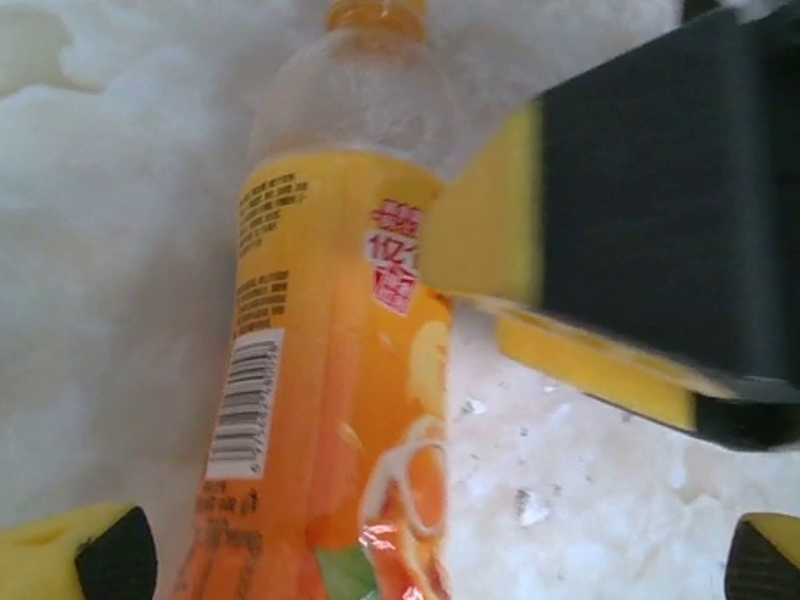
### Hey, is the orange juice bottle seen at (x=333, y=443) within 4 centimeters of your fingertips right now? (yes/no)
no

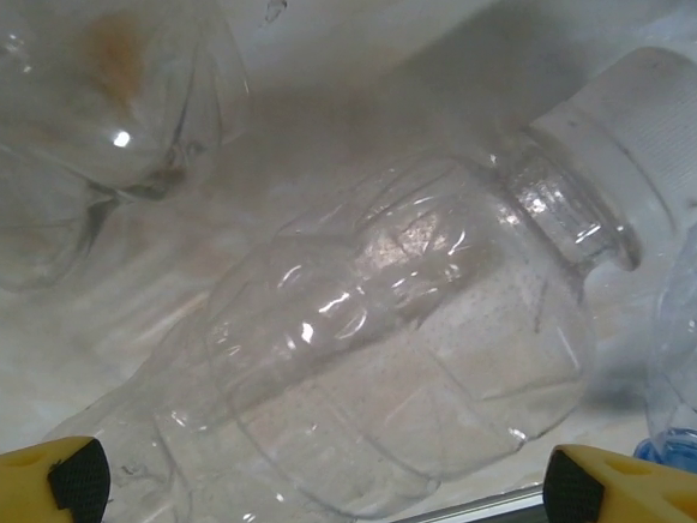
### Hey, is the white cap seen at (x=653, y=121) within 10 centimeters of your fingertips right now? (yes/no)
yes

